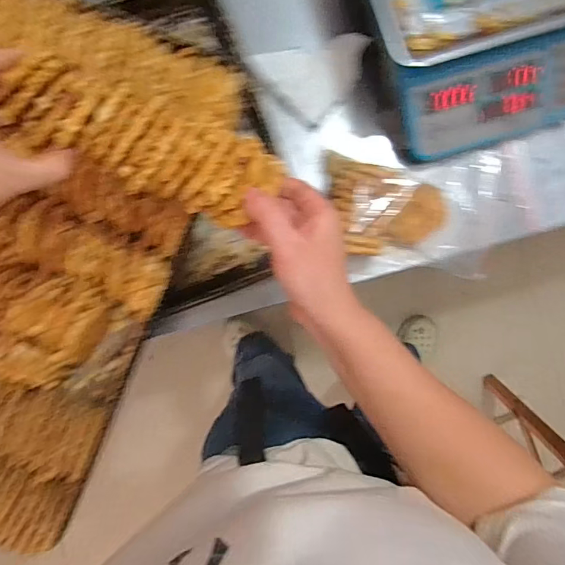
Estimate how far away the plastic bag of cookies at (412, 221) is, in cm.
57.4
